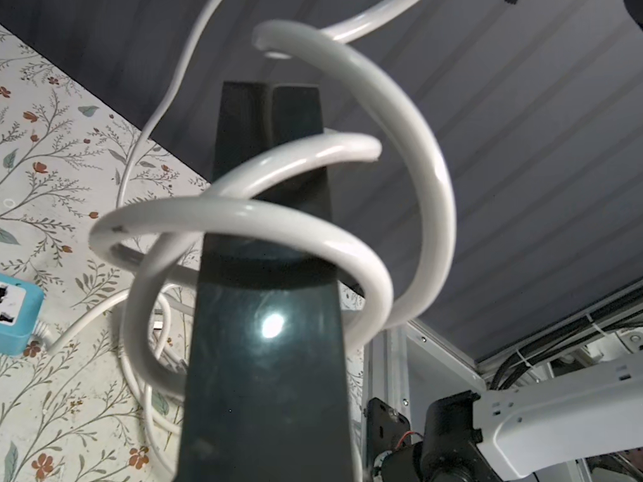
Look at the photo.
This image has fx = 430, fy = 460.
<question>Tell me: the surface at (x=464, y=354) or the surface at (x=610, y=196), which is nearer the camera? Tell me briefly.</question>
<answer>It looks like the surface at (x=610, y=196) is nearer.</answer>
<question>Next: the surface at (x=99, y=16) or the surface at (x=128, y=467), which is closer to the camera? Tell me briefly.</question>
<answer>That's the surface at (x=128, y=467).</answer>
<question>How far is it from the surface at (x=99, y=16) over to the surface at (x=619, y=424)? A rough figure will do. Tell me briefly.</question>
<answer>686 millimetres or so.</answer>
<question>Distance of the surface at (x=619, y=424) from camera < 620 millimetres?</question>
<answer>yes</answer>
